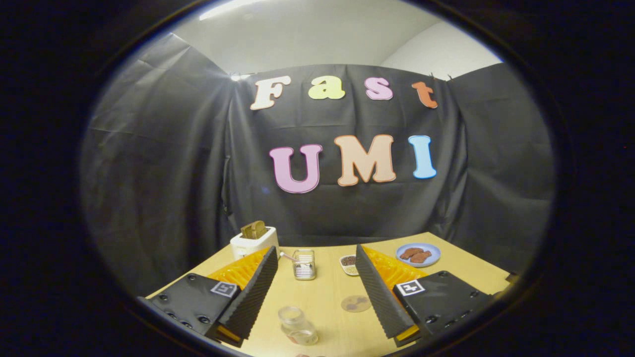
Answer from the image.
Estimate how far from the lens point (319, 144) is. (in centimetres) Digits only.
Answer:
88.9
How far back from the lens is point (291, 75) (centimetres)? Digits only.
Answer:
92.0
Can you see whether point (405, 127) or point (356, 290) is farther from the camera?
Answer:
point (405, 127)
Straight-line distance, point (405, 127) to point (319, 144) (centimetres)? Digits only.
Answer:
59.6
